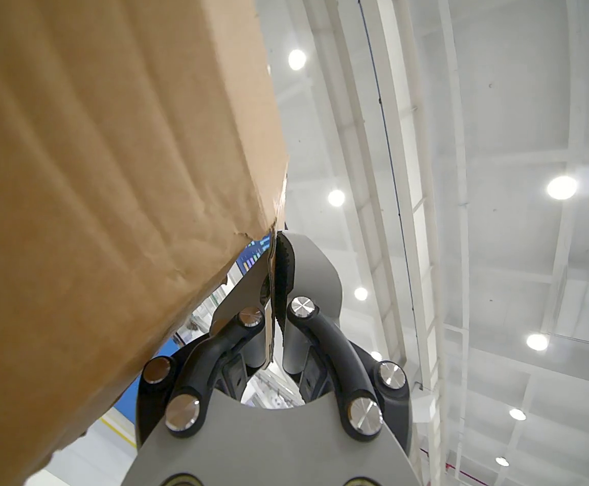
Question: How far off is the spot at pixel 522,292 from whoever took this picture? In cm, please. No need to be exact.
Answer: 318 centimetres.

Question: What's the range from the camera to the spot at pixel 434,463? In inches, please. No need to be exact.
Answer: 210 inches.

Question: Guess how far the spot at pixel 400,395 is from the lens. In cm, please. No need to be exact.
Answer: 7 centimetres.

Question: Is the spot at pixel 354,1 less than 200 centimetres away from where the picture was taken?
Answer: No.

